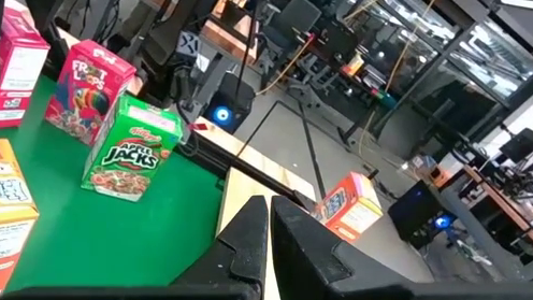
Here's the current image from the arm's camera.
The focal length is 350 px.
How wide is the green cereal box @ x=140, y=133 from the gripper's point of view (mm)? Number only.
76
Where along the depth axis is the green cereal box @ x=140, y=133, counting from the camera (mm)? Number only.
388
